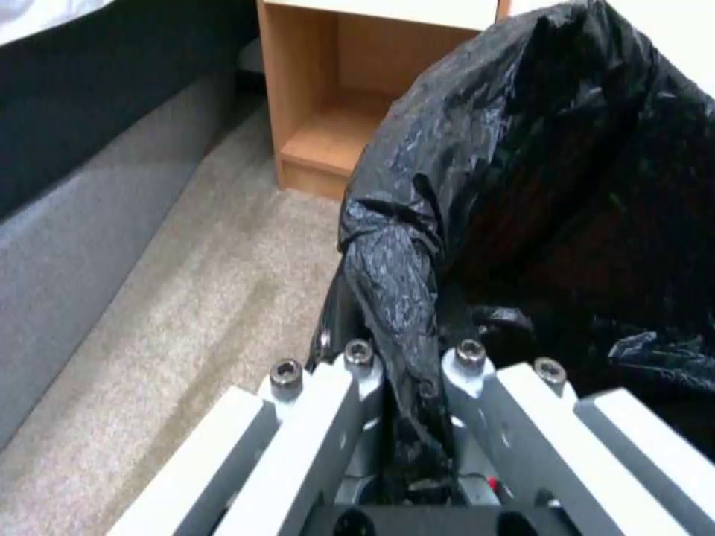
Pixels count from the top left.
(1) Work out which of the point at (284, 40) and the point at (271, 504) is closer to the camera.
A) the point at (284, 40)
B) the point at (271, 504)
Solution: B
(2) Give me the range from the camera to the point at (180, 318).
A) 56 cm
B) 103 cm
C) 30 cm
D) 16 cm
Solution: A
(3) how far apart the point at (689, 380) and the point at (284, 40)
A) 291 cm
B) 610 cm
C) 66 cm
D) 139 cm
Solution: C
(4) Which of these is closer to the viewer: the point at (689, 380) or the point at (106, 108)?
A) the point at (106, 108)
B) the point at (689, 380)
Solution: B
